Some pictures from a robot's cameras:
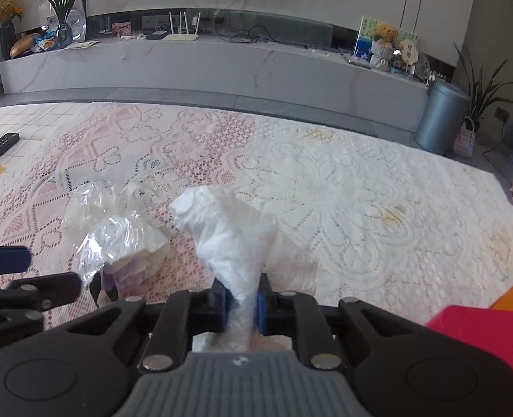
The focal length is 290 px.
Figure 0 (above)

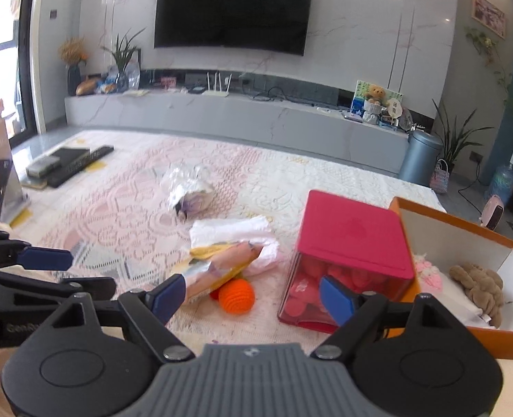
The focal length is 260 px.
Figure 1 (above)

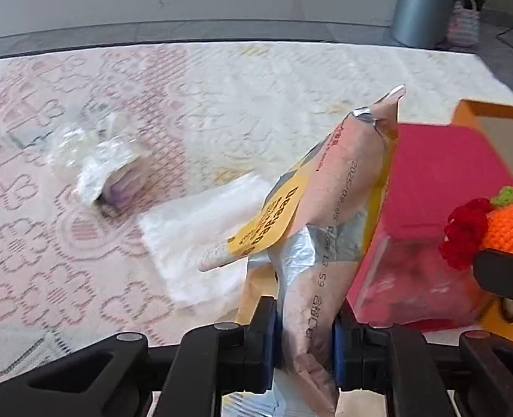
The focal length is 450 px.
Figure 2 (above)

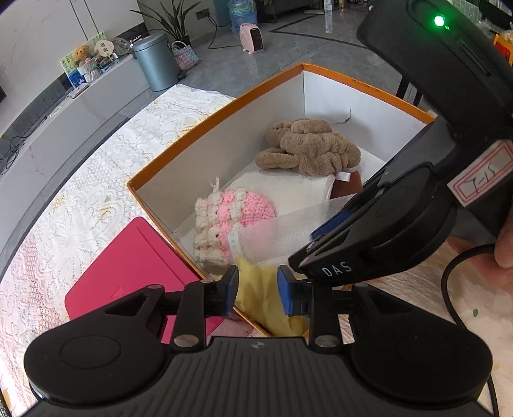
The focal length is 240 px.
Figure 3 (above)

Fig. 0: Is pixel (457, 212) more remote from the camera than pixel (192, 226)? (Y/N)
Y
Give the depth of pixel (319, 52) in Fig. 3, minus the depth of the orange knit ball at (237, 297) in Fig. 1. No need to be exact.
1140 millimetres
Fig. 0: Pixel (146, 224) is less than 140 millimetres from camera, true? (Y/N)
N
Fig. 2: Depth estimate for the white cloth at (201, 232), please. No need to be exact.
around 353 millimetres
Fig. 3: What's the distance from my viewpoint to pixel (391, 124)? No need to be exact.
around 263 millimetres
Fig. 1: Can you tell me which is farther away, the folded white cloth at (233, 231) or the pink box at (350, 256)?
the folded white cloth
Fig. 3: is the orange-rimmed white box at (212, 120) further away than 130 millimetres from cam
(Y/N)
Y
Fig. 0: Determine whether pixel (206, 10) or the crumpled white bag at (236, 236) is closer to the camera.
the crumpled white bag at (236, 236)
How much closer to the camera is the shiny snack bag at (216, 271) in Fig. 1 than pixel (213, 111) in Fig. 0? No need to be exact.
197 millimetres
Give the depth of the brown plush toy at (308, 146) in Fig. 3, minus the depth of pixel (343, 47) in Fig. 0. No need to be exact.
-1282 millimetres
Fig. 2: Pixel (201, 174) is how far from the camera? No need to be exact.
around 437 millimetres
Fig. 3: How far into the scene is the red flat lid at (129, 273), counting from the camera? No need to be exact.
around 148 millimetres
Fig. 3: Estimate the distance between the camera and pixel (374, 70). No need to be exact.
around 1223 millimetres
